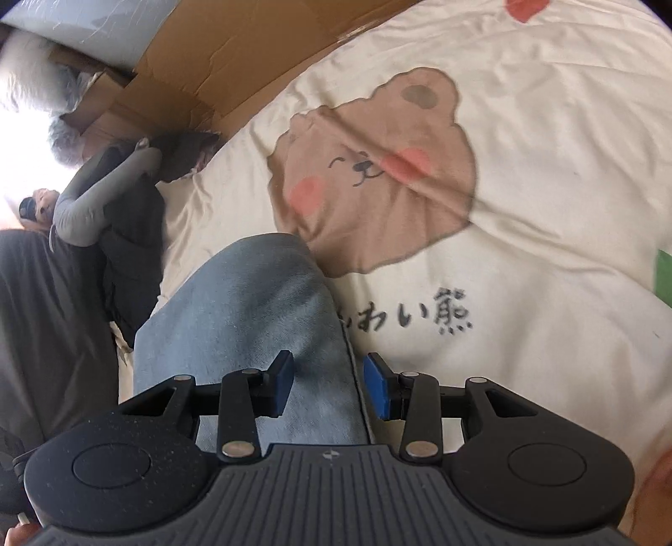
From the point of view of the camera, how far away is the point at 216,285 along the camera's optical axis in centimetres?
19.4

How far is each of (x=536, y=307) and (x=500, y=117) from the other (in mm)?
121

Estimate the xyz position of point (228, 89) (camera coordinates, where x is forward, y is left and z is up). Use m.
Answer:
(0.463, 0.187, 0.357)

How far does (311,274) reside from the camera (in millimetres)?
196

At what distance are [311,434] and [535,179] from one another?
183mm

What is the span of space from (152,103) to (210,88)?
133mm

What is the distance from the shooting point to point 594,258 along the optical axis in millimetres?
110

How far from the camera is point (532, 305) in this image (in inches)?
5.10

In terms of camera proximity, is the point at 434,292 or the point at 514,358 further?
the point at 434,292

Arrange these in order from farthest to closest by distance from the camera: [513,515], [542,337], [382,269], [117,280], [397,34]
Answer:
[117,280], [397,34], [382,269], [542,337], [513,515]

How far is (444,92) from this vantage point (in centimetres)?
18.9

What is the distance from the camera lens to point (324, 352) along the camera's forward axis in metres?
0.170

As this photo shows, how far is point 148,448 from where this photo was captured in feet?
0.159

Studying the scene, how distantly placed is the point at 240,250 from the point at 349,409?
4.64 inches

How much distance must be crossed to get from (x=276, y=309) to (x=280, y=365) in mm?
70

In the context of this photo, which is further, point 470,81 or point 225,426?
point 470,81

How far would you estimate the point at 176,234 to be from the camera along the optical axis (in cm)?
41.3

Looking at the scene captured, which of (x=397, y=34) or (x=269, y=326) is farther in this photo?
(x=397, y=34)

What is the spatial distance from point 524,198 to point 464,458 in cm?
14.4

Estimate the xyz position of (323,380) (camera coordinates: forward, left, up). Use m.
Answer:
(0.162, 0.004, -0.050)

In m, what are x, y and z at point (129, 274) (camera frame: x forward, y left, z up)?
(0.413, 0.311, 0.020)

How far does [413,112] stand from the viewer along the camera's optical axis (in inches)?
8.03

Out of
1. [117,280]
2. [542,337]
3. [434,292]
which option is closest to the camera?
[542,337]
